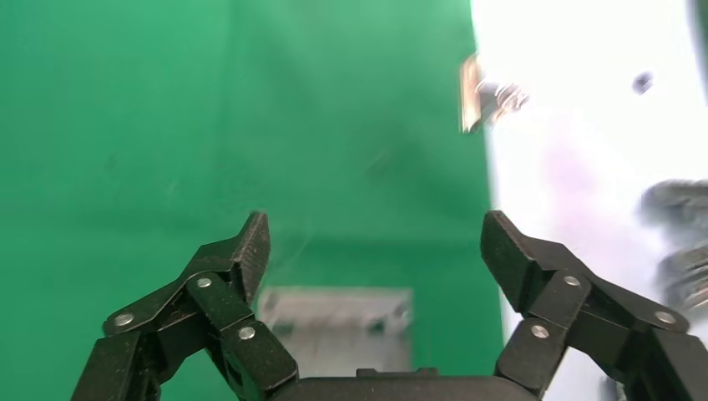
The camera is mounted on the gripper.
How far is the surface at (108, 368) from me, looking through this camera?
7.5 cm
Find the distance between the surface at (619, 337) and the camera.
9.4 cm
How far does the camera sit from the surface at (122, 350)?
8.0 cm
